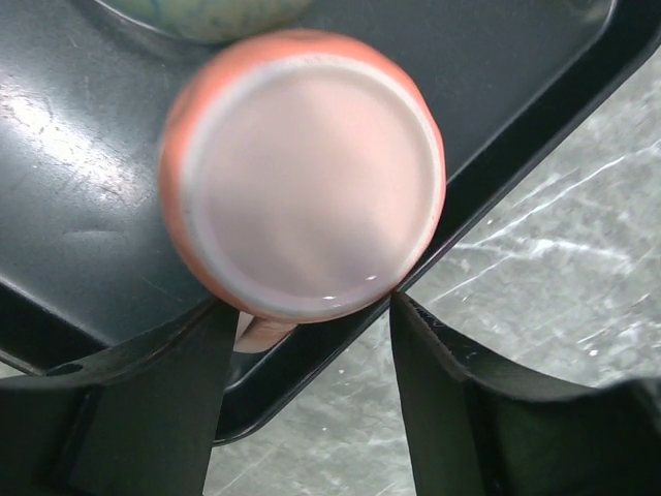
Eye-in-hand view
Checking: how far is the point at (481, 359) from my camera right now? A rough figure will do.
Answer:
Measured from the camera, the point at (481, 359) is 9 cm away.
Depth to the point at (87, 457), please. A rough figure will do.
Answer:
Relative to the camera, the point at (87, 457) sits at a depth of 6 cm.
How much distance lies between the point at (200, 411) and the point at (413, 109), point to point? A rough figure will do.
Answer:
The direct distance between the point at (200, 411) and the point at (413, 109) works out to 10 cm.
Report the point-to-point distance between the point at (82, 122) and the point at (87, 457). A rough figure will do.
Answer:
A straight line from the point at (82, 122) to the point at (87, 457) would be 14 cm long.
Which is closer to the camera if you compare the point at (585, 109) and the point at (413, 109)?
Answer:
Looking at the point at (585, 109) and the point at (413, 109), the camera sits closer to the point at (413, 109).
